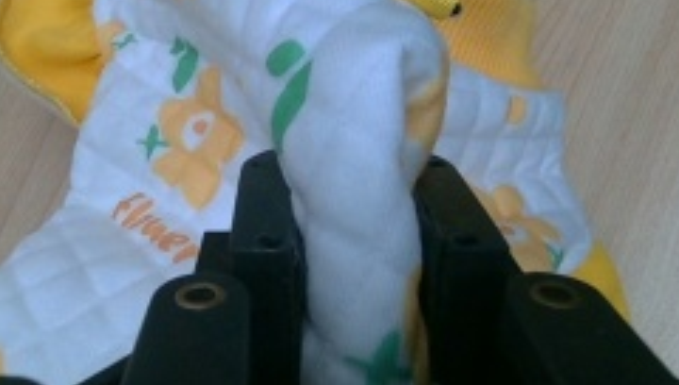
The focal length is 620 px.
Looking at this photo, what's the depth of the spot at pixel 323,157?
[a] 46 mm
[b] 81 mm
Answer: b
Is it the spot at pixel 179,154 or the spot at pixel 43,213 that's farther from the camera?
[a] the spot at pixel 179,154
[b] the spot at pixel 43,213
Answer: b
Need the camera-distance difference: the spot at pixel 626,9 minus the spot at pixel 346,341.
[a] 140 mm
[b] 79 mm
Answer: a
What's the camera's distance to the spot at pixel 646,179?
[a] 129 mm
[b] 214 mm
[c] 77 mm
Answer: b
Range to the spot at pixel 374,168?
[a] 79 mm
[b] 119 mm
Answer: a
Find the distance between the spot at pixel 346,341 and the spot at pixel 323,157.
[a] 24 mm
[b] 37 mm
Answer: a
